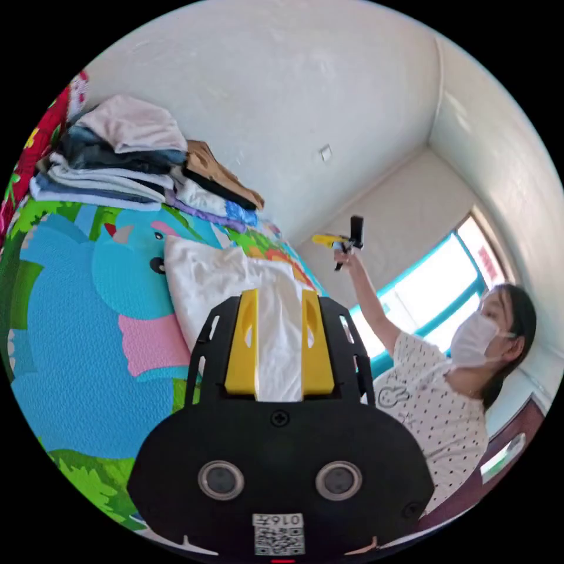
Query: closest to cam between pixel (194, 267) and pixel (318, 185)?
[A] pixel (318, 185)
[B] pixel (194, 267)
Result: [B] pixel (194, 267)
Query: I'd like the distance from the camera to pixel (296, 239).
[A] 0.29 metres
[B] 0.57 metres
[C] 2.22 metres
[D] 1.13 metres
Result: [C] 2.22 metres
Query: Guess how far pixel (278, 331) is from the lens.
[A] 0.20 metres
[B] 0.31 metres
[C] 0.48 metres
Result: [C] 0.48 metres
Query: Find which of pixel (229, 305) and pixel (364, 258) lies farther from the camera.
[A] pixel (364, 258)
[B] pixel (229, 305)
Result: [A] pixel (364, 258)
